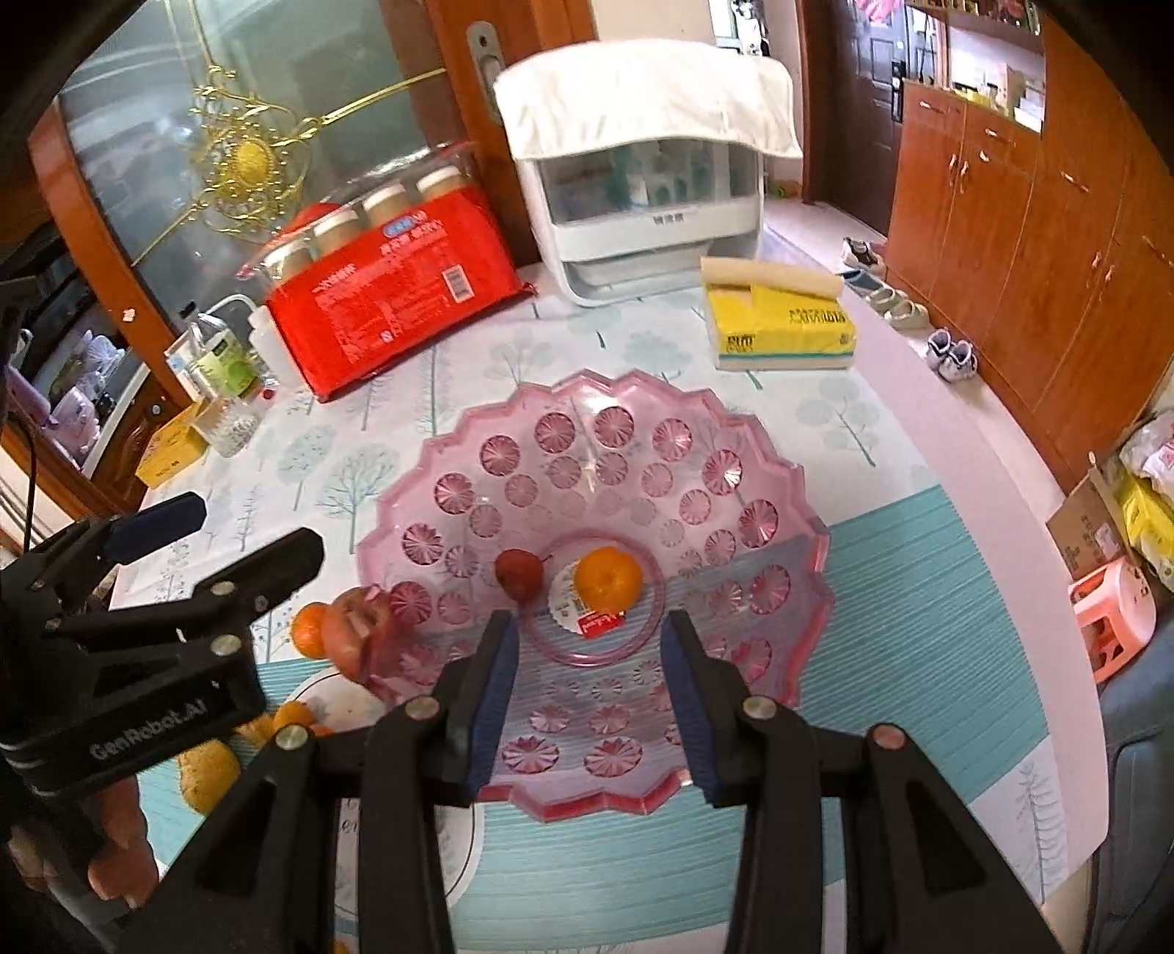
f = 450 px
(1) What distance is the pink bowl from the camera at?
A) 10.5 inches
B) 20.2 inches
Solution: A)
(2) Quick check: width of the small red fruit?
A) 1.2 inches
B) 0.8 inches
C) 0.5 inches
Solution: A)
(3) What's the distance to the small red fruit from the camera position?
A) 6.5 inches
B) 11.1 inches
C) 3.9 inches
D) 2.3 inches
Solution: B)
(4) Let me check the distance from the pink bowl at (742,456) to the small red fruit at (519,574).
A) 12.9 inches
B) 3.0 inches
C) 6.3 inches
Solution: C)
